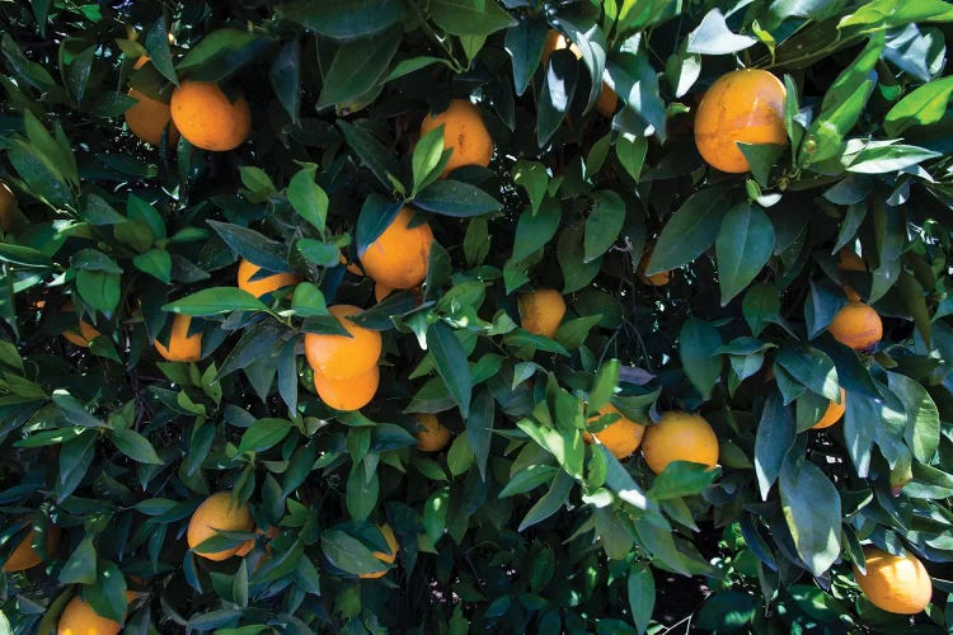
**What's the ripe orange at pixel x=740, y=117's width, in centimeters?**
To grasp the ripe orange at pixel x=740, y=117, the gripper must open about 7.6 cm.

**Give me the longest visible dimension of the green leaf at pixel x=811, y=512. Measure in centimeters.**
The estimated length of the green leaf at pixel x=811, y=512 is 10.6 cm.

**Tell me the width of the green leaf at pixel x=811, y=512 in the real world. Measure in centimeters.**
A gripper closing on the green leaf at pixel x=811, y=512 needs an opening of about 4.7 cm.

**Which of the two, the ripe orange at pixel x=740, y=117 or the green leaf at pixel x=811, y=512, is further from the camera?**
Out of the ripe orange at pixel x=740, y=117 and the green leaf at pixel x=811, y=512, the one further from the camera is the green leaf.

